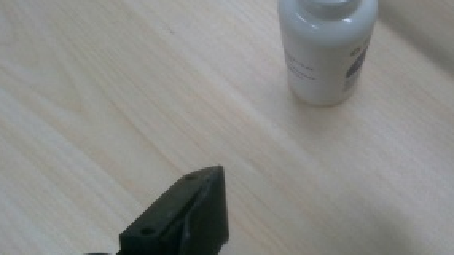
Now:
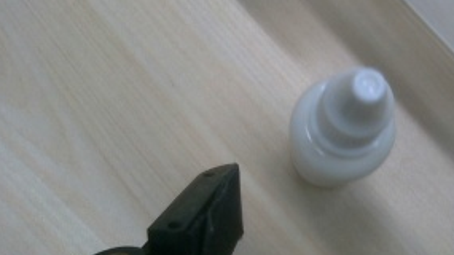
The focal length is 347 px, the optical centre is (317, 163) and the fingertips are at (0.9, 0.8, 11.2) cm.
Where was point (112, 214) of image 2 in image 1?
[121, 151]
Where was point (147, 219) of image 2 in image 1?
[155, 154]
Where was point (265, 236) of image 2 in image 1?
[271, 159]
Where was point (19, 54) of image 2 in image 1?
[30, 21]
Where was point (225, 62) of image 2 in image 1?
[218, 7]
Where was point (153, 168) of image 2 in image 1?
[158, 107]
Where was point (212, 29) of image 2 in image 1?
out of view
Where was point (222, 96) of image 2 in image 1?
[217, 36]
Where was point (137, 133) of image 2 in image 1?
[141, 77]
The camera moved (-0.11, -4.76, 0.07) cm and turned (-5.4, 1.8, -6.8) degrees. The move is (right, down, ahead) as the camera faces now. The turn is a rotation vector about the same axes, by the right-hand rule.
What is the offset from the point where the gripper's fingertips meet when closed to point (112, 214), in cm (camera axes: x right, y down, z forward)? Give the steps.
Match in image 1: (121, 151)
Lens distortion: small
With the camera's turn undone = (121, 151) rotated by (5.4, -1.8, 6.8) degrees = (109, 93)
Shift in y = 93 − 214 = -121 px
Pixels from centre = 93 − 163 = -70 px
Depth = (focal length × move down − pixels from centre × move ahead) / shift = (347 × (-4.76) − (-70) × 0.07) / (-121) = (-1651.72 − (-4.9)) / (-121) = -1646.82 / (-121) = 13.6 cm
Right of the camera = (x − centre x) × depth / focal length = (112 − 317) × 13.6 / 347 = -8.0 cm
Down from the camera = (y − centre y) × depth / focal length = (214 − 163) × 13.6 / 347 = 2.0 cm
Offset = (right, down, depth) − fingertips = (-8.0, 2.0, 13.6) − (0.9, 0.8, 11.2) = (-8.9, 1.2, 2.4) cm
Would closing now pinch that exact spot? no
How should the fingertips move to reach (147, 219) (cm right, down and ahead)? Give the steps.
Match in image 1: (155, 154)
Lens distortion: small
With the camera's turn undone = (155, 154) rotated by (5.4, -1.8, 6.8) degrees = (144, 100)
Shift in y = 100 − 219 = -119 px
Pixels from centre = 100 − 163 = -63 px
Depth = (focal length × move down − pixels from centre × move ahead) / shift = (347 × (-4.76) − (-63) × 0.07) / (-119) = (-1651.72 − (-4.41)) / (-119) = -1647.31 / (-119) = 13.8 cm
Right of the camera = (x − centre x) × depth / focal length = (147 − 317) × 13.8 / 347 = -6.8 cm
Down from the camera = (y − centre y) × depth / focal length = (219 − 163) × 13.8 / 347 = 2.2 cm
Offset = (right, down, depth) − fingertips = (-6.8, 2.2, 13.8) − (0.9, 0.8, 11.2) = (-7.7, 1.4, 2.6) cm
Would closing now pinch that exact spot? no
